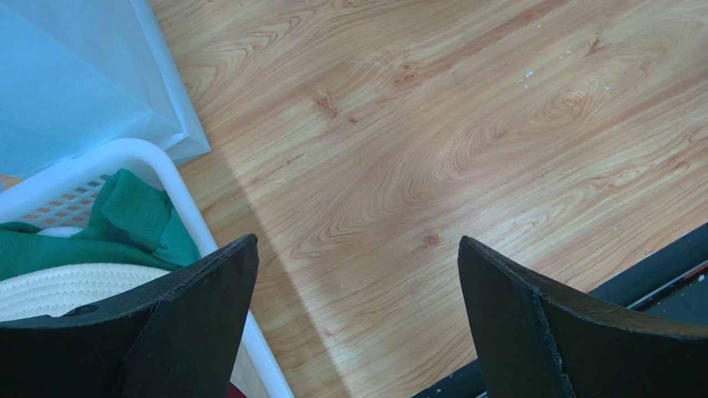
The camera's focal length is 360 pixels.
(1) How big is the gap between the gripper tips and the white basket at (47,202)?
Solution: 25.3 cm.
